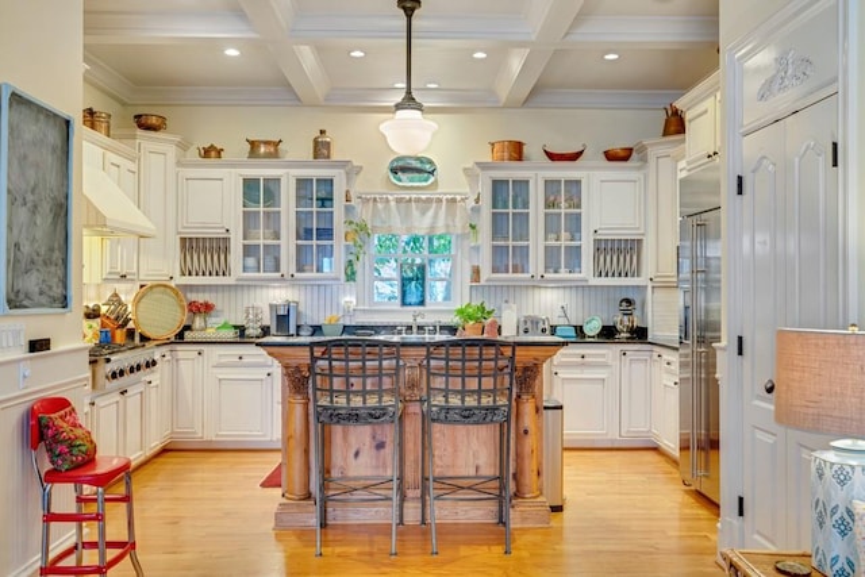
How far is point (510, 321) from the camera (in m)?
5.770
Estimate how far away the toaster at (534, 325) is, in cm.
624.6
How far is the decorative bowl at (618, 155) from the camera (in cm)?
616.8
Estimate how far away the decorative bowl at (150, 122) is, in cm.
585.5
